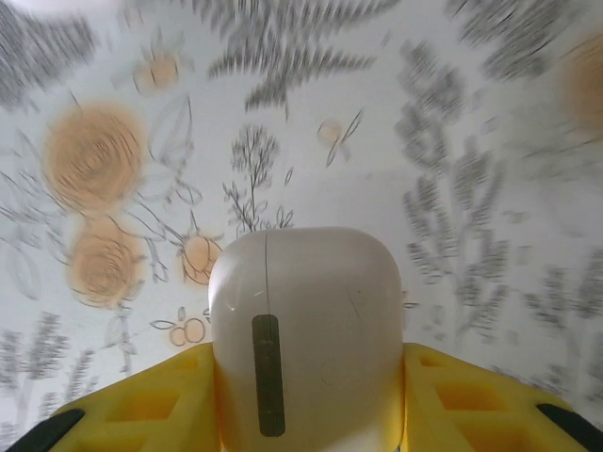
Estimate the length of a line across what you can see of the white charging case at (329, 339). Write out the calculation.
Actual span ~ 4.1 cm
Edges: (213, 339), (401, 339)
Span in the image = 401 - 213 = 188 px
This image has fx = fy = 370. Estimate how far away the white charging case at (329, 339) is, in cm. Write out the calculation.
Depth = focal length * actual span / span in the image = 370 * 4.1 / 188 = 8.1 cm
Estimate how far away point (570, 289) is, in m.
0.128
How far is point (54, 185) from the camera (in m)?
0.140
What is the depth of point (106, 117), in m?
0.140
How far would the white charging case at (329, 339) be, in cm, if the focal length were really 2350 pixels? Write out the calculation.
Depth = focal length * actual span / span in the image = 2350 * 4.1 / 188 = 51.2 cm
